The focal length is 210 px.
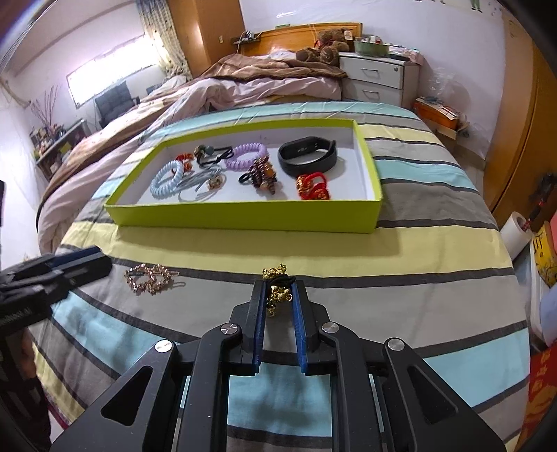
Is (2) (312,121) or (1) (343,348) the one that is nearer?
(1) (343,348)

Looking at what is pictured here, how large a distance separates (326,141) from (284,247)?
13.6 cm

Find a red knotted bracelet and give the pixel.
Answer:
(312, 188)

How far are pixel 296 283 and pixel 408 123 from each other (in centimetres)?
33.8

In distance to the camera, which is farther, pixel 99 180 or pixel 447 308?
pixel 99 180

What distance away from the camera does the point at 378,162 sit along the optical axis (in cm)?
21.1

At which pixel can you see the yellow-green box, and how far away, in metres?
[244, 217], 0.161 metres

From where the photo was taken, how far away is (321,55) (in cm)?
93.6

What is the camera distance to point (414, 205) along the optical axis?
0.535 ft

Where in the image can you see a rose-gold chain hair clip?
(150, 278)

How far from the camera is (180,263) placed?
0.164m

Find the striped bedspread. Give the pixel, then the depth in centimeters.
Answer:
[400, 264], 13.3 centimeters

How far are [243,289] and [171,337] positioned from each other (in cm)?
6.3

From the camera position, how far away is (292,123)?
9.46 inches

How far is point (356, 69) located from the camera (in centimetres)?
87.9

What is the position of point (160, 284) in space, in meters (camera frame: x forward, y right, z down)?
(0.151, -0.093, 0.041)

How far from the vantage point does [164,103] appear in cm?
103.9

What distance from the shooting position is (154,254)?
0.174 metres

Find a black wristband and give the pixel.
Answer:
(308, 157)

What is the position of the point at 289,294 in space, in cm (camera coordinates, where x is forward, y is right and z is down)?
(12.3, 0.8, 3.6)

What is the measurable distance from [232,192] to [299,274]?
111mm

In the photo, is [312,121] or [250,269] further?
[312,121]

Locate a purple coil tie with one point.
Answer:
[245,153]
